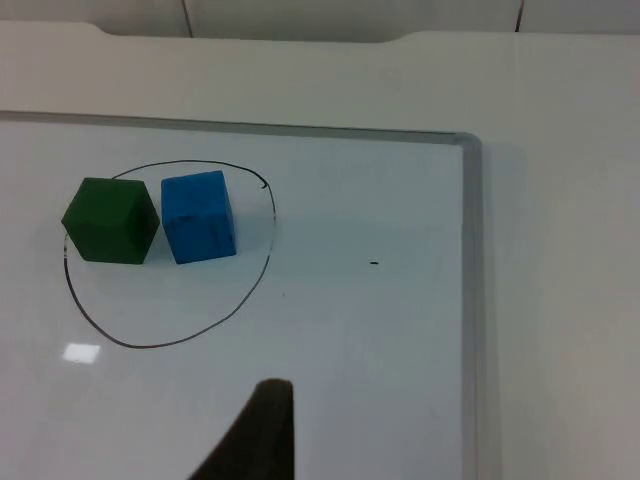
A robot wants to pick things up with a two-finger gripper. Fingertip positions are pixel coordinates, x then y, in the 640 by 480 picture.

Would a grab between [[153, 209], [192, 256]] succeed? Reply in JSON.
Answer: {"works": false, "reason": "blocked"}

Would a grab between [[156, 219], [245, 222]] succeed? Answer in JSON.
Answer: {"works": true}

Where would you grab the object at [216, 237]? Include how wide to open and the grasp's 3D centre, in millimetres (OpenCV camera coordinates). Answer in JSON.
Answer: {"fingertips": [[156, 228], [244, 214]], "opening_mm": 72, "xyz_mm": [-96, -29, 497]}

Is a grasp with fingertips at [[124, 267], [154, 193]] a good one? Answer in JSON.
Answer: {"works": true}

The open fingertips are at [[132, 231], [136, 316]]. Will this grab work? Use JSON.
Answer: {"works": false, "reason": "finger_hits_object"}

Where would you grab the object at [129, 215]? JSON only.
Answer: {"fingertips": [[125, 268], [150, 192]]}

